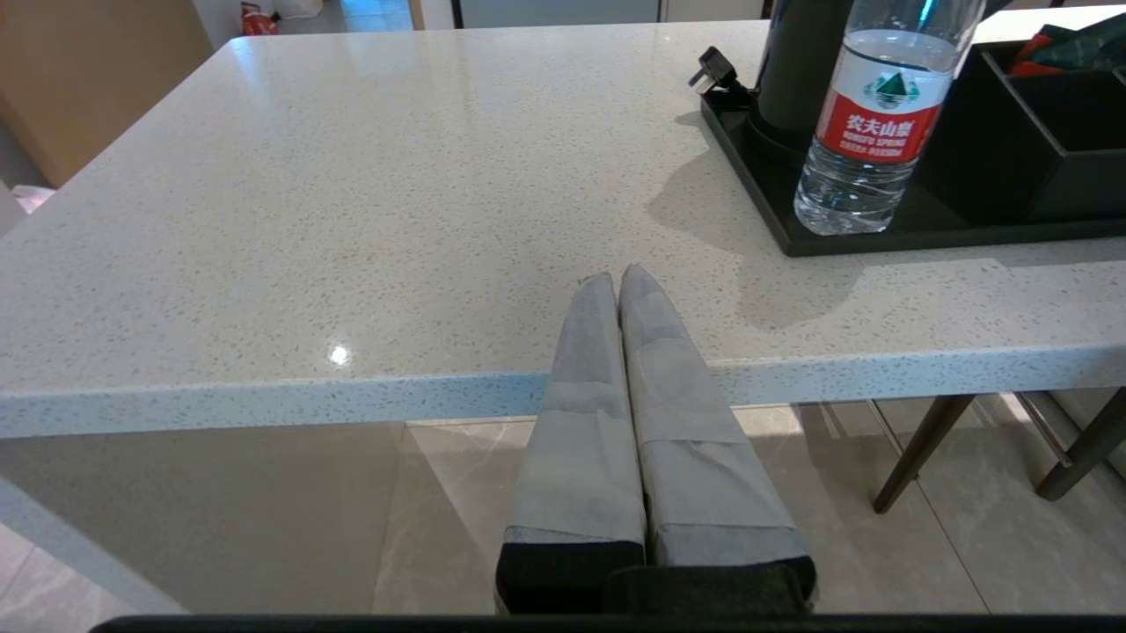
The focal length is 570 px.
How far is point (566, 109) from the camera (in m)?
0.515
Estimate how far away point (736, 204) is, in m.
0.399
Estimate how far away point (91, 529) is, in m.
0.393
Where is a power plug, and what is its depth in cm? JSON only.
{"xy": [715, 72], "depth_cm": 47.4}
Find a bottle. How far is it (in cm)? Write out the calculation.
Pixel: (872, 122)
Endpoints: (830, 87), (934, 131)
Apparent size = sqrt((934 - 830)**2 + (131 - 87)**2) = 113 px
True size ~ 6.3 cm
Depth = focal length * true size / apparent size = 570 * 6.3 / 113 = 31.8 cm
